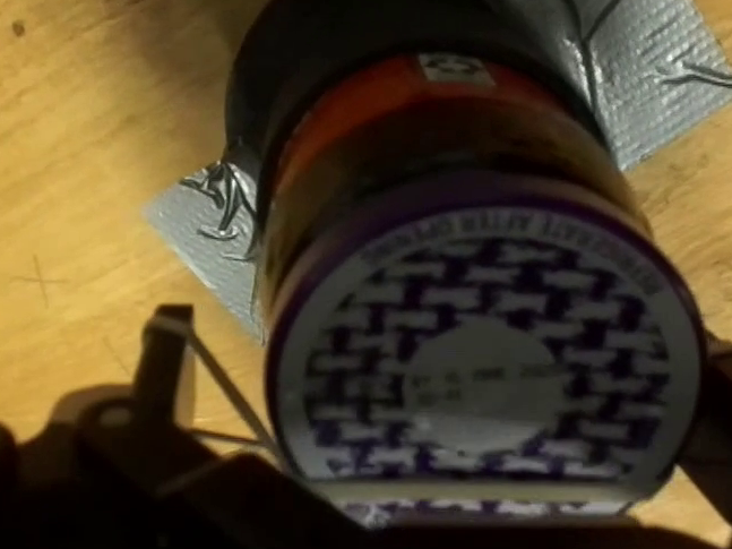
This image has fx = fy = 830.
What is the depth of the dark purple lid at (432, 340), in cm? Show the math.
Actual size ~ 6.5 cm
Edge pixels: (274, 340), (699, 340)
Size in the image = 699 - 274 = 425 px
Depth = focal length * actual size / size in the image = 830 * 6.5 / 425 = 12.7 cm
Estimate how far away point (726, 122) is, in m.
0.239
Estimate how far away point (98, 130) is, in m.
0.257
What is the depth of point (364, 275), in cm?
12.6
